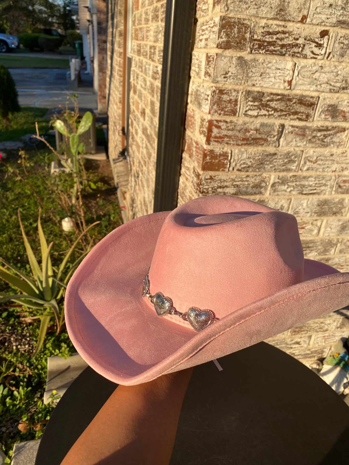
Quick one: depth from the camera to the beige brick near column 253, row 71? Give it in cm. 111.4 cm
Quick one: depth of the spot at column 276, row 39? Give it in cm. 109.4 cm
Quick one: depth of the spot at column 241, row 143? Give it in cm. 118.9 cm
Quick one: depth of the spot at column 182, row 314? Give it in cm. 86.6 cm
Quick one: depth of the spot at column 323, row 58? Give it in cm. 113.7 cm
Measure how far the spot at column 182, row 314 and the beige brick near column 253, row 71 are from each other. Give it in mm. 637 mm
